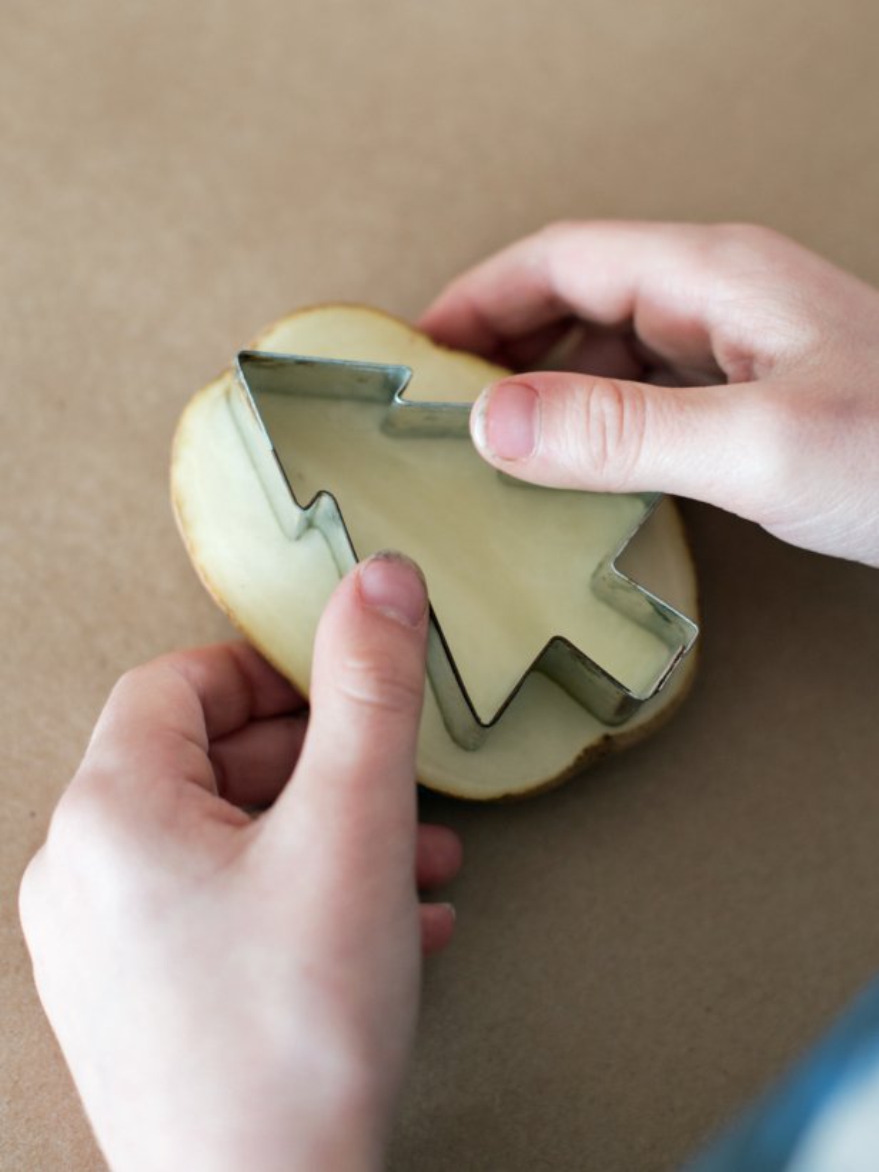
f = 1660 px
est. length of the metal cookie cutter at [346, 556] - 9.0 cm
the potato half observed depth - 28.9 cm
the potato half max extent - 9.8 cm
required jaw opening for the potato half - 6.5 cm
